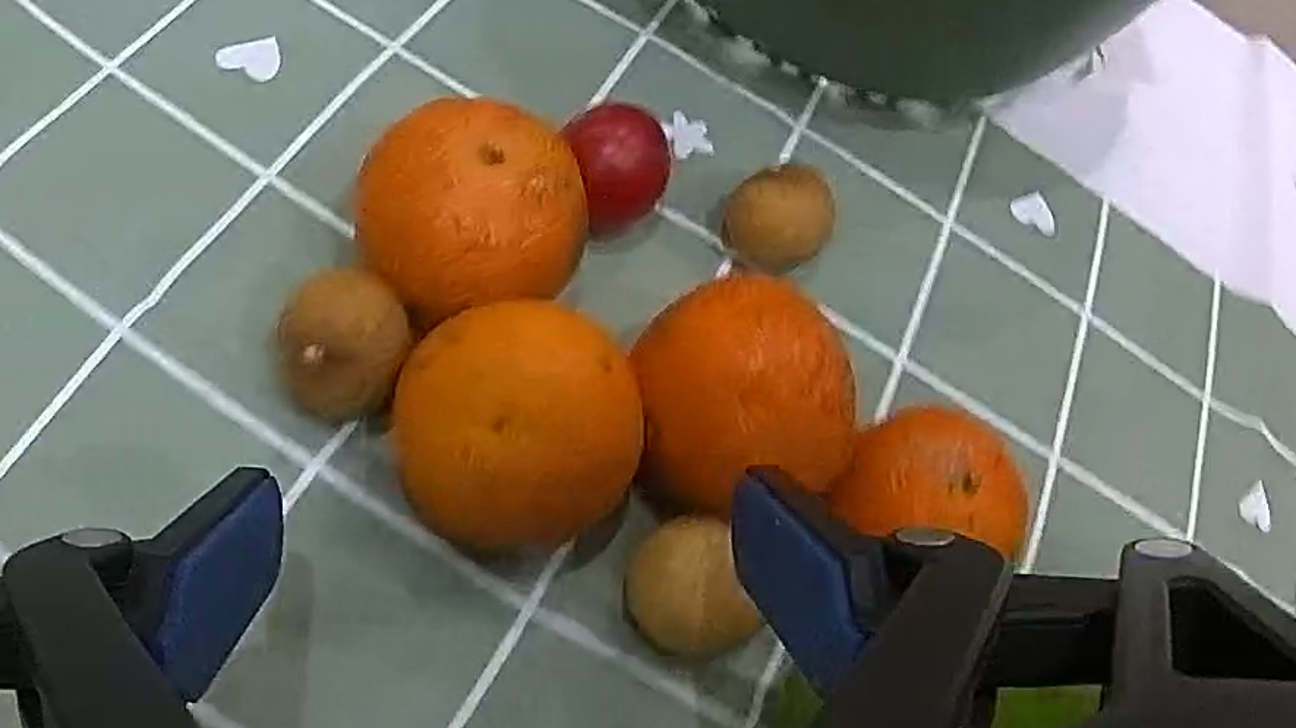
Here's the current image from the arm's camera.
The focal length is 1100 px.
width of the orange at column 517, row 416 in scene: 43mm.
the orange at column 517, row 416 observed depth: 177mm.
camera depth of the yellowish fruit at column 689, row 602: 181mm.
